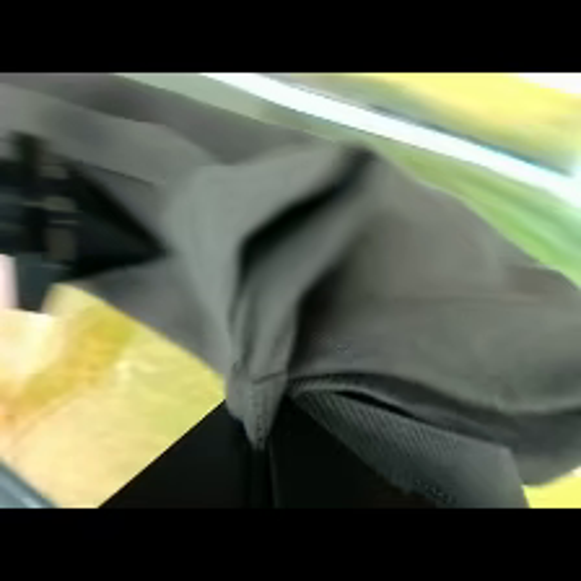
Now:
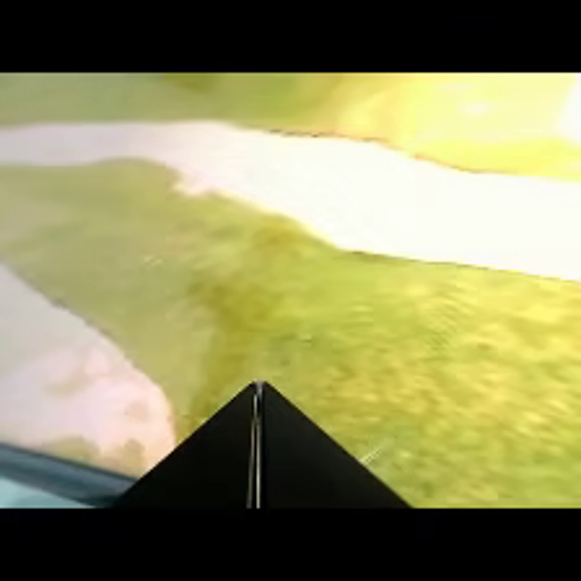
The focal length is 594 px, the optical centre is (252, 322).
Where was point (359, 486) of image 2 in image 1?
on the gripper
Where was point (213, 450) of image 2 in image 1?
on the gripper
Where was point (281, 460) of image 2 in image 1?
on the gripper
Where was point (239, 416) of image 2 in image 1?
on the gripper
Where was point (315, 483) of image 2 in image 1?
on the gripper
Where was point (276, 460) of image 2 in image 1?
on the gripper
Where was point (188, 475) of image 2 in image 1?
on the gripper
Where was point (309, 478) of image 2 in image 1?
on the gripper
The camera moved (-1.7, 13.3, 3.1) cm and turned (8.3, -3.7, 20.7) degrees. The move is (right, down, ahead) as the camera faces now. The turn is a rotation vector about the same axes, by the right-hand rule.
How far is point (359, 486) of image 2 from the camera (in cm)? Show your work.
Same point in image 1: it moves with the camera, so can't triangulate
Estimated depth ≈ 10.8 cm
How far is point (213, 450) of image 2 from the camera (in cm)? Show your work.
Same point in image 1: it moves with the camera, so can't triangulate
Estimated depth ≈ 12.0 cm
